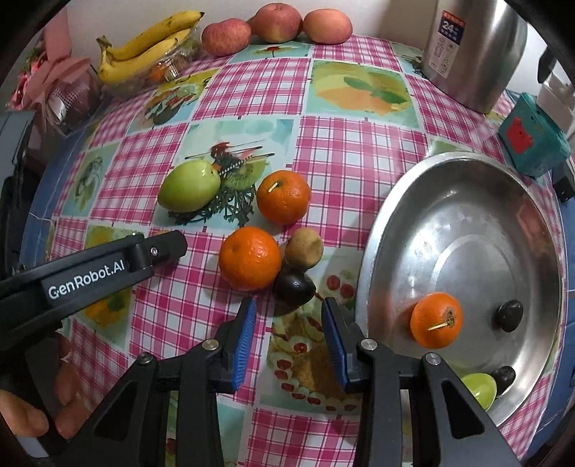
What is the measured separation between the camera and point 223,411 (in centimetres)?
12.9

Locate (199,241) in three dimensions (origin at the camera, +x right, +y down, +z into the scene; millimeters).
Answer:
(-69, -4, 166)

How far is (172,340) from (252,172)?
0.15m

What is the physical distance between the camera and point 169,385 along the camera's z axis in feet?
0.20

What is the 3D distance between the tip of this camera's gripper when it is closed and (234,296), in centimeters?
4.4

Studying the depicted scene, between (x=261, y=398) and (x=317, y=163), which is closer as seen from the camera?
(x=261, y=398)

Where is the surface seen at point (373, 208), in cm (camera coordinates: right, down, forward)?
(6.5, -2.9, 15.4)

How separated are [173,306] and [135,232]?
86mm

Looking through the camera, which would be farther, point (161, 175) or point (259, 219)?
point (161, 175)

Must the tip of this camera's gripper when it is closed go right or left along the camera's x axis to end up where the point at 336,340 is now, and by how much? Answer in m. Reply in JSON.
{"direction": "right", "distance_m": 0.019}

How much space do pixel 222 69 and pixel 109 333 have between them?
356mm

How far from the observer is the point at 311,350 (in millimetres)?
136

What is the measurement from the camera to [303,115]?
0.18 m

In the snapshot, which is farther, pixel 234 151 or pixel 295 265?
pixel 234 151

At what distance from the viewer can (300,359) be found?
13.6 centimetres

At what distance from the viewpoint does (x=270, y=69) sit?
0.685 feet

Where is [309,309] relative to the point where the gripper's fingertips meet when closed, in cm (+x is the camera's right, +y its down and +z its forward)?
(1.5, 0.5, 1.4)

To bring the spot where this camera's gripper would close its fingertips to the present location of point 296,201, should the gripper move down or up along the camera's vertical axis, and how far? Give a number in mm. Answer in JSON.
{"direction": "up", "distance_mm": 65}

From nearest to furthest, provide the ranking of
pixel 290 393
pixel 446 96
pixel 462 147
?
1. pixel 290 393
2. pixel 462 147
3. pixel 446 96

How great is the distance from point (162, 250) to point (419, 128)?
0.806 ft

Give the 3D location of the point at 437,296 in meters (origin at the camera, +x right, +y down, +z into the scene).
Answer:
(0.095, 0.031, 0.113)

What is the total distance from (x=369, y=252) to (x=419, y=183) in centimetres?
6.4

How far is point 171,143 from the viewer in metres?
0.20

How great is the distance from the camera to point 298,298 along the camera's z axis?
12.8cm

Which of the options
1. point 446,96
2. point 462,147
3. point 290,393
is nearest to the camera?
point 290,393

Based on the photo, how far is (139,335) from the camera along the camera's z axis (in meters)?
0.15

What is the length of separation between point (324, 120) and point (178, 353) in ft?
0.78
